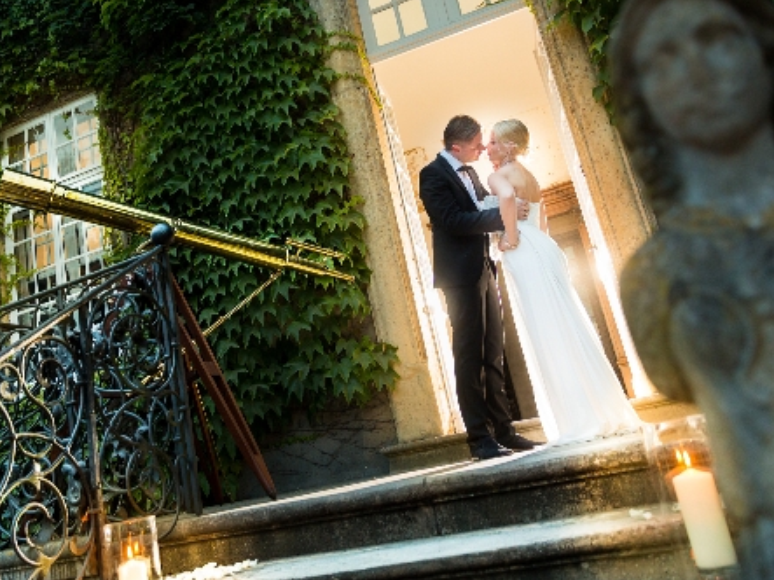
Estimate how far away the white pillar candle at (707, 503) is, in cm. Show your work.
Endpoints: (685, 450), (717, 568)
Real span ≈ 17.7 cm
Apparent span = √((717 - 685)² + (568 - 450)²) = 122 px
Focal length ≈ 700 px
Depth = focal length · real span / apparent span = 700 · 17.7 / 122 = 101.6 cm
